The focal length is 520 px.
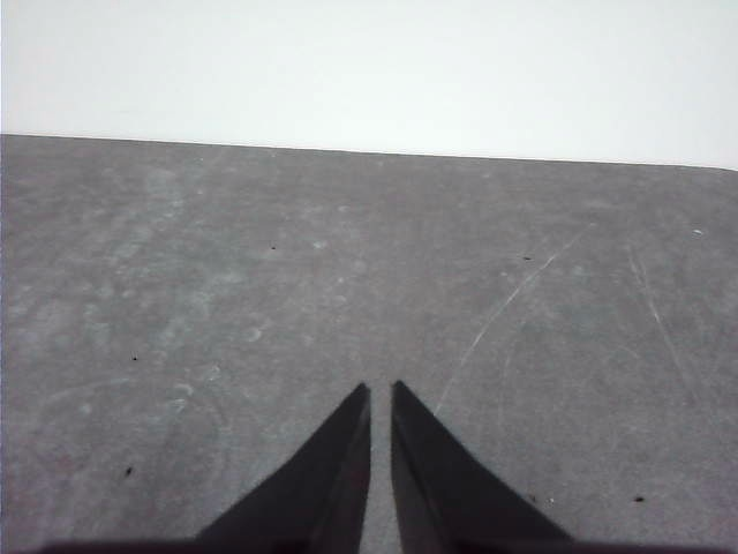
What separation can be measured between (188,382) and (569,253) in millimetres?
348

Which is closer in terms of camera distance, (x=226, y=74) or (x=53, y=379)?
(x=53, y=379)

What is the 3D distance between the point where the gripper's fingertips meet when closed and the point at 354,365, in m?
0.21

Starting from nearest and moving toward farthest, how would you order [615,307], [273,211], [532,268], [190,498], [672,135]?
[190,498], [615,307], [532,268], [273,211], [672,135]

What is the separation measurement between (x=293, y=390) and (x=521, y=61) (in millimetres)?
515

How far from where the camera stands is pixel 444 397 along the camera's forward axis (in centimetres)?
31.2

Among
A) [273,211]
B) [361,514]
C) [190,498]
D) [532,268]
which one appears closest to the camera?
[361,514]

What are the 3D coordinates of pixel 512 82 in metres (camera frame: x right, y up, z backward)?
(0.167, 0.240, -0.650)

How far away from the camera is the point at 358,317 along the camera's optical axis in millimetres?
377

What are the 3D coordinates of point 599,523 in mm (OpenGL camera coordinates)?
(104, -117, -246)

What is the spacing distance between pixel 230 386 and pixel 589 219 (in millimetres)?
416

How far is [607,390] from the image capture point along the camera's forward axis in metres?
0.33

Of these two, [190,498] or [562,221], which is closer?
[190,498]

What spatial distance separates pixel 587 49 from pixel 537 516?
0.67 metres

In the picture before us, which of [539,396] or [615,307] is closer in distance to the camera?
[539,396]

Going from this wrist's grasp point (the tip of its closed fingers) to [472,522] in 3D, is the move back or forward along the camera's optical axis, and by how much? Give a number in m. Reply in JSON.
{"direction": "back", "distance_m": 0.054}

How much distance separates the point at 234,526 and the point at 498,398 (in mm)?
264

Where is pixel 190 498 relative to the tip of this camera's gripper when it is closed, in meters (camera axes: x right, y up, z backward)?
(-0.089, -0.075, -0.122)

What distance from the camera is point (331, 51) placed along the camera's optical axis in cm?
63.7

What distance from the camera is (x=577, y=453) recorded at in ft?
0.92

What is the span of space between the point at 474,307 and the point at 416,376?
0.09m

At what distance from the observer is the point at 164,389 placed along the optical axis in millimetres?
304

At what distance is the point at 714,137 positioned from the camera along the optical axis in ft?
2.23

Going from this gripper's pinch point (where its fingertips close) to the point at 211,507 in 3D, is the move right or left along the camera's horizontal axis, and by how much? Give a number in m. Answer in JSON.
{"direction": "left", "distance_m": 0.078}

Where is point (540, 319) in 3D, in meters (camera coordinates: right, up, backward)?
(0.121, -0.033, -0.388)

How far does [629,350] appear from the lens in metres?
0.36

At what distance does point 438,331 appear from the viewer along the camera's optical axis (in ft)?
1.21
